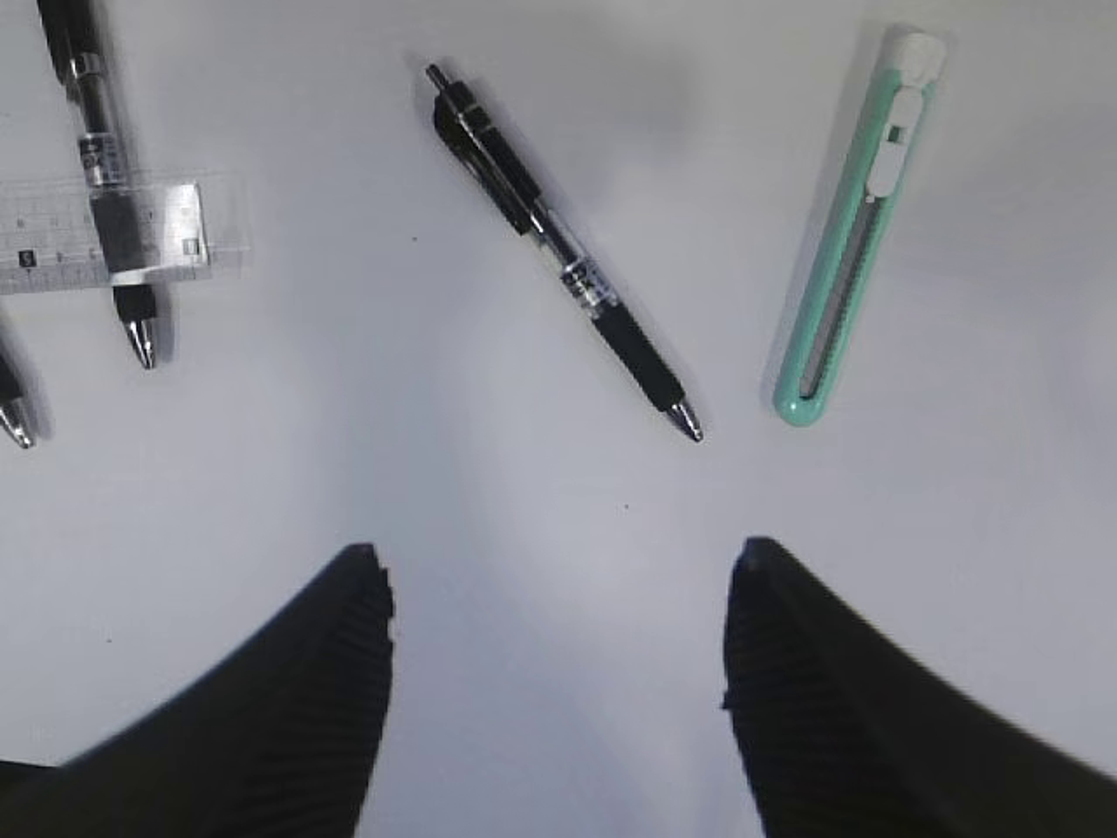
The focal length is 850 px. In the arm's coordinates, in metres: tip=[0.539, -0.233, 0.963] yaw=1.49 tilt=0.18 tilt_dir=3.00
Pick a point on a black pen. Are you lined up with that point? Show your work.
Black pen: at (463, 126)
Going straight down, the gripper lands at: (538, 336)
Gap right in the picture ≈ -0.022 m
Gap up in the picture ≈ 0.066 m
Picture right, in the arm's axes = (cos(yaw), sin(yaw)) = (cos(1.49), sin(1.49)) = (0.081, 0.997)
Picture up, in the arm's axes = (-sin(yaw), cos(yaw)) = (-0.997, 0.081)
Move = gap right × picture right + gap up × picture up = -0.022 × (0.081, 0.997) + 0.066 × (-0.997, 0.081) = (-0.068, -0.017) m
Target = tip + move = (0.539, -0.233) + (-0.068, -0.017) = (0.471, -0.250) m
Distance to move = √((-0.068)² + (-0.017)²) = 0.070 m
Lined up (within 0.02 m)? 0.070 ≥ 0.02, so no
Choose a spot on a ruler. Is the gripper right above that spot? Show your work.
Ruler: at (47, 236)
Going straight down, the gripper lands at: (538, 336)
Gap right in the picture ≈ -0.151 m
Gap up in the picture ≈ 0.033 m
Picture right, in the arm's axes = (cos(yaw), sin(yaw)) = (cos(1.49), sin(1.49)) = (0.081, 0.997)
Picture up, in the arm's axes = (-sin(yaw), cos(yaw)) = (-0.997, 0.081)
Move = gap right × picture right + gap up × picture up = -0.151 × (0.081, 0.997) + 0.033 × (-0.997, 0.081) = (-0.045, -0.148) m
Target = tip + move = (0.539, -0.233) + (-0.045, -0.148) = (0.494, -0.381) m
Distance to move = √((-0.045)² + (-0.148)²) = 0.155 m
Lined up (within 0.02 m)? 0.155 ≥ 0.02, so no
